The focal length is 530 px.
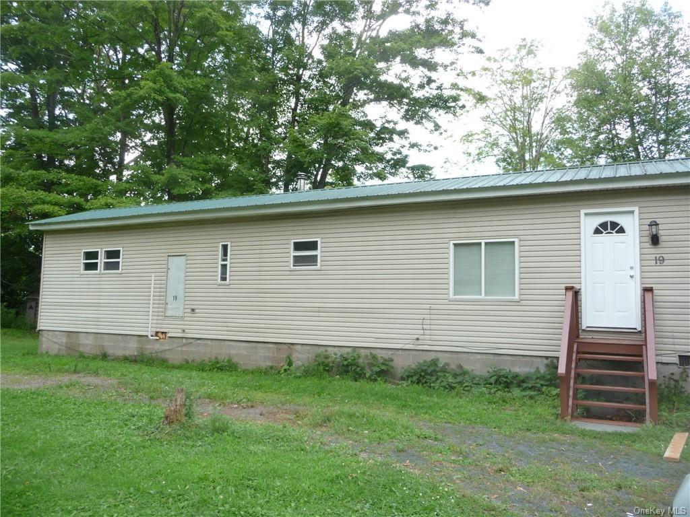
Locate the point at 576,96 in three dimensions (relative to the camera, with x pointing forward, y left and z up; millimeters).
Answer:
(24812, -10817, 7573)

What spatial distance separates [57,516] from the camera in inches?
137

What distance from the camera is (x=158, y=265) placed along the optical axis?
38.8 ft

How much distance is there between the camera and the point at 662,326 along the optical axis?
23.8ft

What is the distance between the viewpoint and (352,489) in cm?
393

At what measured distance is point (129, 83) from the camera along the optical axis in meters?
22.5

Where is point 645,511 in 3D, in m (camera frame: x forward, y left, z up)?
(3.68, -2.08, -1.76)

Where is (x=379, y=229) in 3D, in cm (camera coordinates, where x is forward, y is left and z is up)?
(947, -62, 51)

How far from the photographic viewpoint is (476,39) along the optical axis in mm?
22344

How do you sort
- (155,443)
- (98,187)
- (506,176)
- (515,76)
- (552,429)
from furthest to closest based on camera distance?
(515,76) → (98,187) → (506,176) → (552,429) → (155,443)

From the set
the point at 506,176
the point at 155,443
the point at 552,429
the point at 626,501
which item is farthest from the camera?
the point at 506,176

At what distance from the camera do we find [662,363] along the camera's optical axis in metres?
7.18

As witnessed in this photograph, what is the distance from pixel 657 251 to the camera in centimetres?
735

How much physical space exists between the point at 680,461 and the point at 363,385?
444 centimetres

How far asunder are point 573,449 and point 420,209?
4842mm

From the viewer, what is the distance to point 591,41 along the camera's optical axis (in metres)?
25.3

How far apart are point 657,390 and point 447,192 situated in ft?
13.3

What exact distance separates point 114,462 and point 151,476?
58cm

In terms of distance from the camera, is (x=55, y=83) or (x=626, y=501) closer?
(x=626, y=501)

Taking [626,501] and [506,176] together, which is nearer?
[626,501]

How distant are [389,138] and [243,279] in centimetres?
1282

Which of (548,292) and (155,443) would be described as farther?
(548,292)

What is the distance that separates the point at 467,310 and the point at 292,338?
343 centimetres
